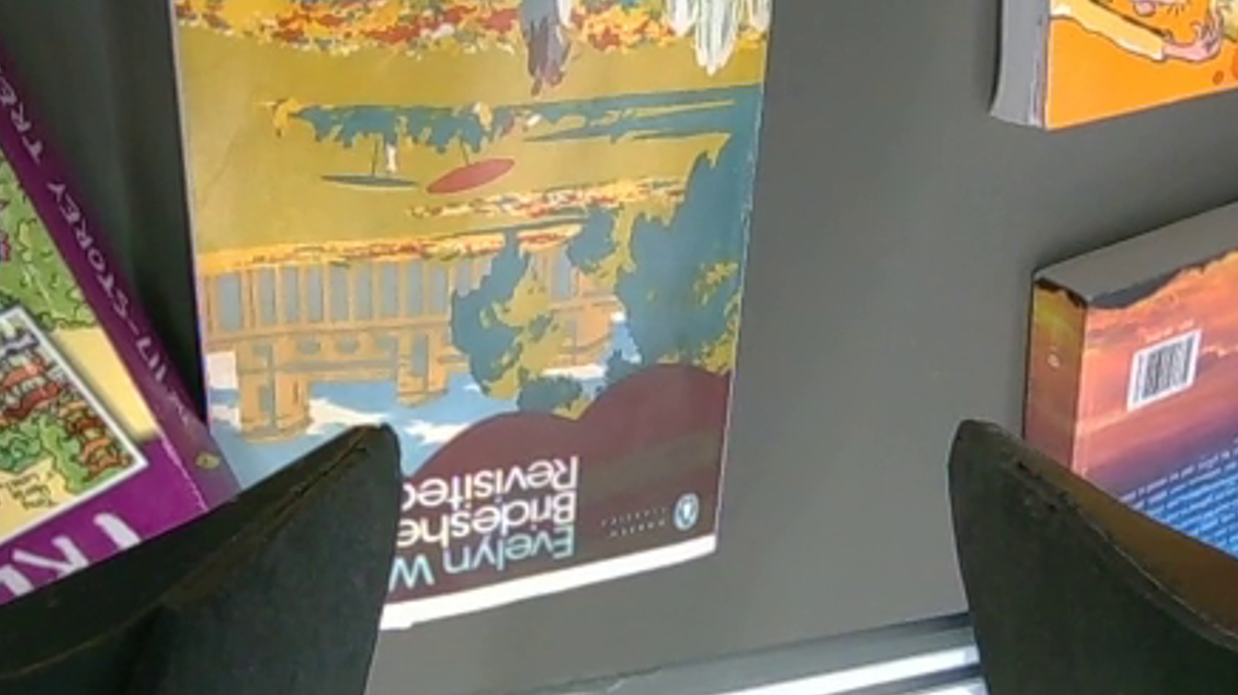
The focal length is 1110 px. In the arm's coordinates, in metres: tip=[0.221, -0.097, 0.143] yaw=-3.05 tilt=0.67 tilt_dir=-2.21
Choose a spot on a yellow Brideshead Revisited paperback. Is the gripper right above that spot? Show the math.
Yellow Brideshead Revisited paperback: pixel (467, 140)
Where the gripper would land: (444, 232)
Error right in the picture ≈ 0.007 m
Error up in the picture ≈ 0.019 m
Picture right, in the arm's axes = (cos(yaw), sin(yaw)) = (cos(-3.05), sin(-3.05)) = (-0.996, -0.091)
Picture up, in the arm's axes = (-sin(yaw), cos(yaw)) = (0.091, -0.996)
Move = error right × picture right + error up × picture up = 0.007 × (-0.996, -0.091) + 0.019 × (0.091, -0.996) = (-0.005, -0.020) m
Goal = tip + move = (0.221, -0.097) + (-0.005, -0.020) = (0.216, -0.117) m
Length of the move = √((-0.005)² + (-0.020)²) = 0.021 m
Lined up (within 0.02 m)? 0.021 ≥ 0.02, so no
